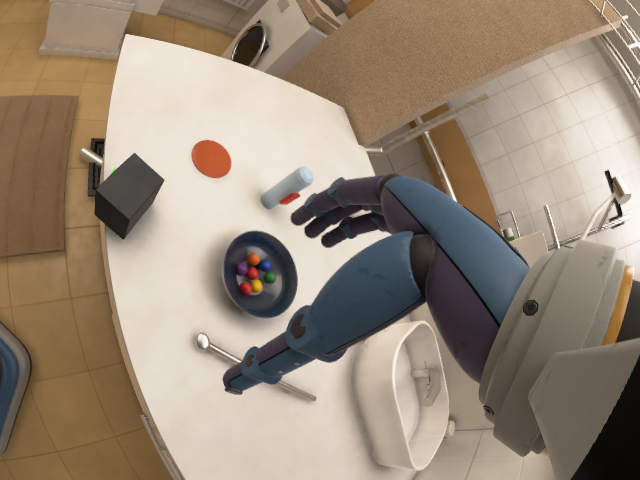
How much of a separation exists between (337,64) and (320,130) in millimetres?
526

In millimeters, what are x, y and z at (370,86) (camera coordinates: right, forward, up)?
(223, 1027, 677)

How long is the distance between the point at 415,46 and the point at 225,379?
1238 mm

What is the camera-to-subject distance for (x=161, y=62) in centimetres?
48.4

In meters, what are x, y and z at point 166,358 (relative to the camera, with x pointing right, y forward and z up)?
(-0.248, 0.351, -0.191)

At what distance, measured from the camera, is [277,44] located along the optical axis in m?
1.272

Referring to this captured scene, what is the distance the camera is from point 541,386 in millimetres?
29

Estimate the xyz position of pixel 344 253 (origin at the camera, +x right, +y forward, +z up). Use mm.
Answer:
(72, 780, -40)

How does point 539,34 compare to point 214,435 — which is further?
point 539,34

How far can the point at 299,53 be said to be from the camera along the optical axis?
128.4 cm

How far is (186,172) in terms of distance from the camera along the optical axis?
0.482 meters

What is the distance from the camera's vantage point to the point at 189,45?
1.537 m

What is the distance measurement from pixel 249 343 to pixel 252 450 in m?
0.221

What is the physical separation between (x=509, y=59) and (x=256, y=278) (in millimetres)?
1100

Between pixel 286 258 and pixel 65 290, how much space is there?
986 mm

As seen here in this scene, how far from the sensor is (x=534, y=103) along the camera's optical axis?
1.132 meters

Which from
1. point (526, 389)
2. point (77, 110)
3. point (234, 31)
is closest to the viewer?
point (526, 389)

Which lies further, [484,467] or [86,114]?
[86,114]

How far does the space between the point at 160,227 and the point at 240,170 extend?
0.244m

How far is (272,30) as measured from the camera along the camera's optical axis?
129.4 cm

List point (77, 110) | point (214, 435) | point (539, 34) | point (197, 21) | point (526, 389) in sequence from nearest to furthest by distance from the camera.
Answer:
point (526, 389)
point (214, 435)
point (539, 34)
point (77, 110)
point (197, 21)

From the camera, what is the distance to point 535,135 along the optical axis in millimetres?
1173

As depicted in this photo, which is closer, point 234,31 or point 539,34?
point 539,34
